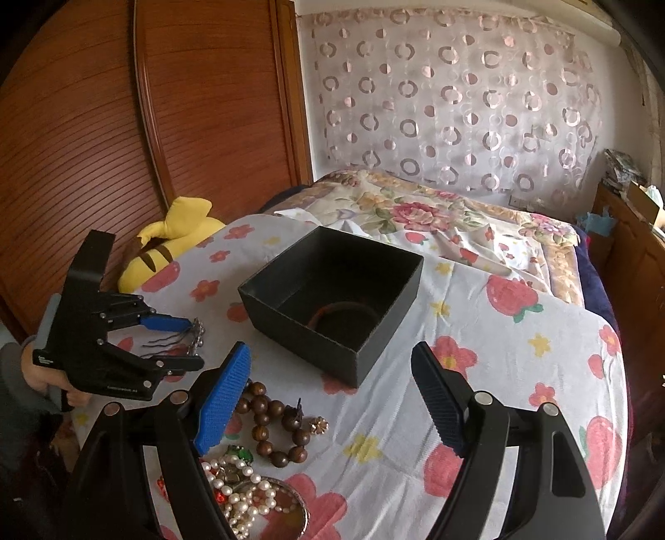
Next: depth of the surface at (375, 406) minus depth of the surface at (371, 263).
-8.3 cm
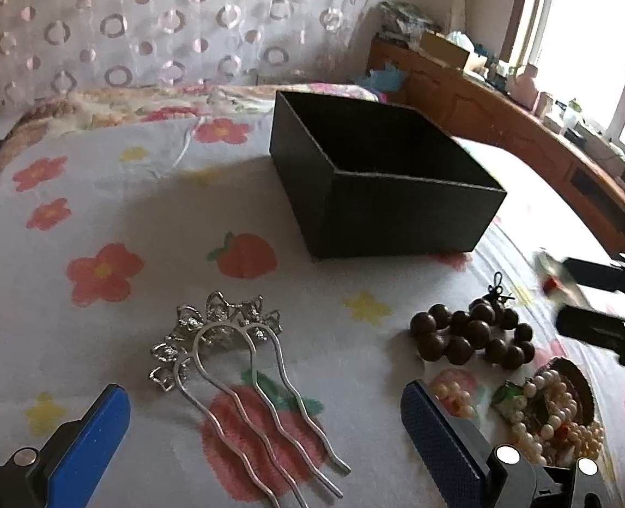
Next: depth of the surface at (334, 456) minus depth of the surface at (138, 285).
-3.7 cm
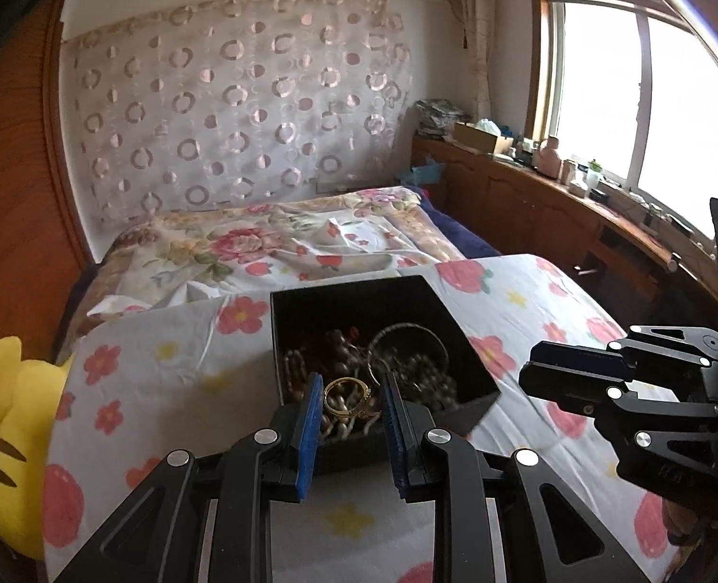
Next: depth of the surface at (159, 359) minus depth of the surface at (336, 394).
3.7 cm
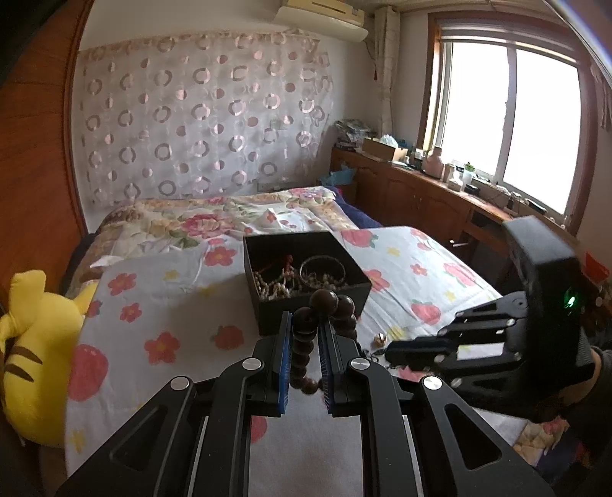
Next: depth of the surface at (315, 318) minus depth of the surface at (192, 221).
-92.3 cm
